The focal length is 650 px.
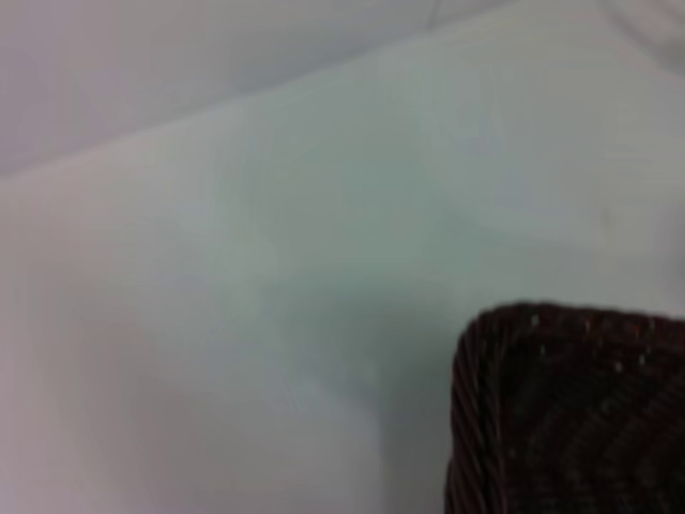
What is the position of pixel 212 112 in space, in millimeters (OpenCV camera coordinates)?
(-77, -92, 410)

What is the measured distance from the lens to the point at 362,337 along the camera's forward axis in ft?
1.097

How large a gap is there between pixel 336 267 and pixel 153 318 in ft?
0.327

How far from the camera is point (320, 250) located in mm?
363

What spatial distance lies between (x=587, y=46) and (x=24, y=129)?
1.181ft

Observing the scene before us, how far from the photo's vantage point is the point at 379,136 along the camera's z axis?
403mm

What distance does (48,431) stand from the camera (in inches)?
11.43

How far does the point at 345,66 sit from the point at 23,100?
0.198 metres

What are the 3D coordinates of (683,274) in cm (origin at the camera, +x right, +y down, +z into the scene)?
(19.5, 0.8, 36.9)

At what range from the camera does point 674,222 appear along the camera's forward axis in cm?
38.6

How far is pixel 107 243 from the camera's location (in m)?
0.349

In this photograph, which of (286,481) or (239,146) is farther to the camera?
(239,146)

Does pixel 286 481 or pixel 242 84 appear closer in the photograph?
pixel 286 481

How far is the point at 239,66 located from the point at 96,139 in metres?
0.094

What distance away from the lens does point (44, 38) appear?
1.032 feet

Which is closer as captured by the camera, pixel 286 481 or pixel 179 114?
pixel 286 481

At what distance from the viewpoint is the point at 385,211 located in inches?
14.78
